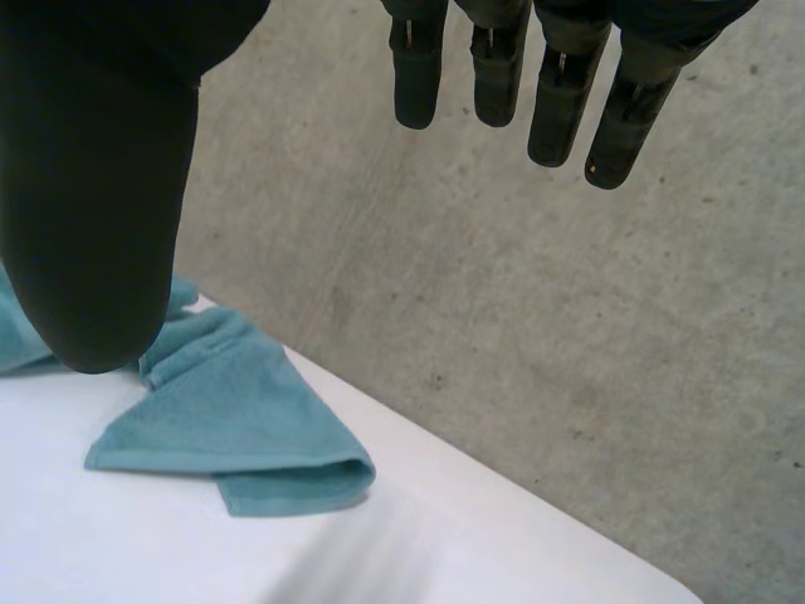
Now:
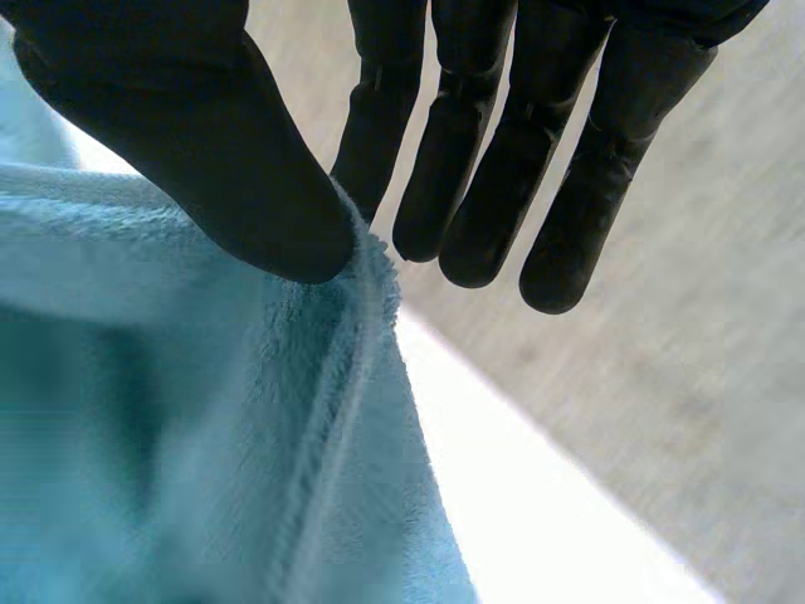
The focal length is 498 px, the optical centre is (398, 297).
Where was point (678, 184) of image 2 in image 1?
[544, 181]
